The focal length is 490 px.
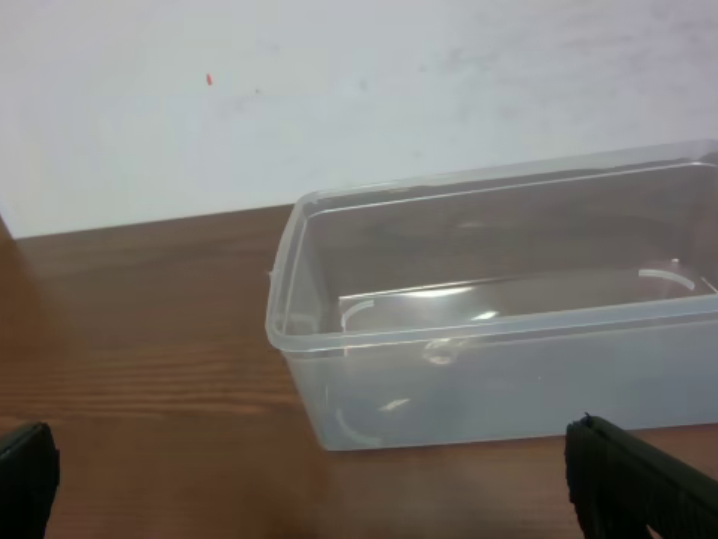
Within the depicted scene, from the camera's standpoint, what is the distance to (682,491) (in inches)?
2.64

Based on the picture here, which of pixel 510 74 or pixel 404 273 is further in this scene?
pixel 510 74

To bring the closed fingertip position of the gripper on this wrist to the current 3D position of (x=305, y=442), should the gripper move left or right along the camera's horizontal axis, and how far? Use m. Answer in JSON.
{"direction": "left", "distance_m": 0.027}

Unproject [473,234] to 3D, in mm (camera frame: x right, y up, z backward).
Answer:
(90, 28, -390)

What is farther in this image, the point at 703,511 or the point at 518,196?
the point at 518,196

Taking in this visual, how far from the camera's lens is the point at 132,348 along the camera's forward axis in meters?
0.411

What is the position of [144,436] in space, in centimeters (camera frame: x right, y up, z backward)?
(-14.7, -11.4, -32.3)

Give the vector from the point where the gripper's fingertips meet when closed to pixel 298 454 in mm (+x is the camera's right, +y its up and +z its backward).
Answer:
(-31, -79, -199)

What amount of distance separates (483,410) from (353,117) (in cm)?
39.2

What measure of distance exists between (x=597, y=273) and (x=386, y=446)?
0.241 m

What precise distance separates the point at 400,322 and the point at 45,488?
0.323m

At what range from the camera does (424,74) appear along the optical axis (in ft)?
1.754

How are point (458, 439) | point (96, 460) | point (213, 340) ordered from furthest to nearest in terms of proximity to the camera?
point (213, 340) > point (96, 460) > point (458, 439)

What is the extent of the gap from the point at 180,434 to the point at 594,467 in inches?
11.73

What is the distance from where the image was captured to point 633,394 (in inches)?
10.32

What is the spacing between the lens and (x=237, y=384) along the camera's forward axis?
355 mm

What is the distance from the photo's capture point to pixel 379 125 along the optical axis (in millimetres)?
565

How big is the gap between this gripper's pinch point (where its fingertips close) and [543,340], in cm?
16.7

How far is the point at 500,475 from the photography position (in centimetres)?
26.8

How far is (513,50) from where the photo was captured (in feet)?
1.714

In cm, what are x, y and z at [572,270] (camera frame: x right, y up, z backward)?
(17.5, -0.1, -41.1)

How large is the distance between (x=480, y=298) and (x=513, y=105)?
0.265 meters

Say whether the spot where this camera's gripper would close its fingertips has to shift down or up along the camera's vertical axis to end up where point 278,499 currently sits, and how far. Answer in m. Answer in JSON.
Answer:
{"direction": "down", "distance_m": 0.095}

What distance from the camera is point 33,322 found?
18.45 inches

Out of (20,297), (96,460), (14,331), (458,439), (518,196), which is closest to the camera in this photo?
(458,439)

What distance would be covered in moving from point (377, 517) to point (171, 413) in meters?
0.168

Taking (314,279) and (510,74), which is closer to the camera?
(314,279)
